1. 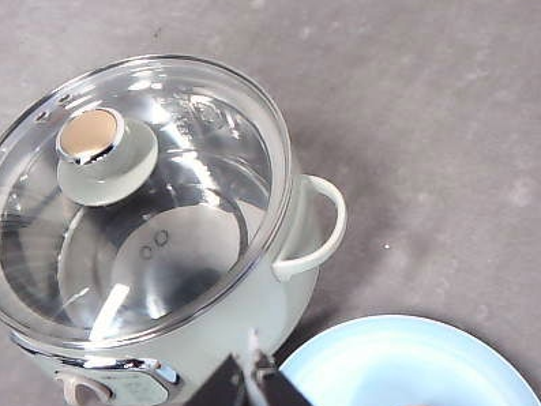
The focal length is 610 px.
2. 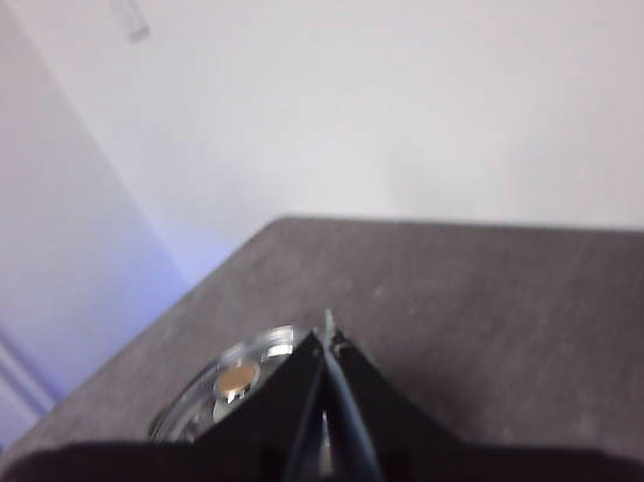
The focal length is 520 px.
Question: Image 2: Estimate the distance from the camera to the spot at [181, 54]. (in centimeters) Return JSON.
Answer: {"result_cm": 109.6}

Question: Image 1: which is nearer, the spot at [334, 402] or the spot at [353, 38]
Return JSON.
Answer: {"result": "spot at [334, 402]"}

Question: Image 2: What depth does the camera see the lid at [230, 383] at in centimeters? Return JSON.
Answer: {"result_cm": 48.4}

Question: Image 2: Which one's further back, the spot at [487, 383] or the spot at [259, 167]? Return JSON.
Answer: {"result": "spot at [259, 167]"}

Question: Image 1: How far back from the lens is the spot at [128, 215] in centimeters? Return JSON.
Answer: {"result_cm": 54.3}

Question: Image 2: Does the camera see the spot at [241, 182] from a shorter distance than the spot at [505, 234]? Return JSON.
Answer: {"result": false}

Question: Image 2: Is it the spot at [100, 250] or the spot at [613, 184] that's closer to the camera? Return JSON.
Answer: {"result": "spot at [613, 184]"}

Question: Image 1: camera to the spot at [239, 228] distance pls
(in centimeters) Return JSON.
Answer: {"result_cm": 50.3}

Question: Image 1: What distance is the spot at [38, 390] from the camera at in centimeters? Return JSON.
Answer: {"result_cm": 50.2}

